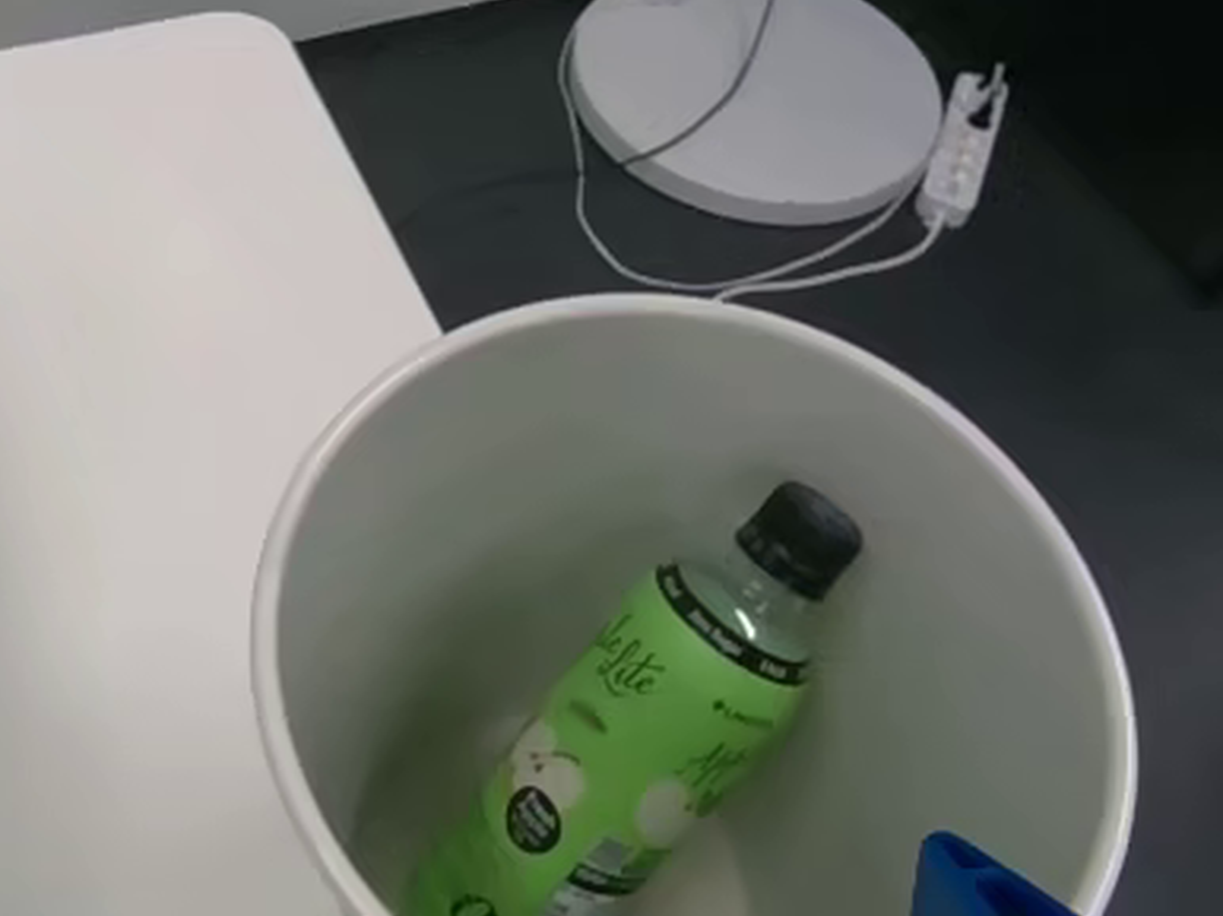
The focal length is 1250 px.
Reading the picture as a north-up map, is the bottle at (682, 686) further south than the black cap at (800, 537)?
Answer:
Yes.
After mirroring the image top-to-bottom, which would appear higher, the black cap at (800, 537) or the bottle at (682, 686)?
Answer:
The bottle.
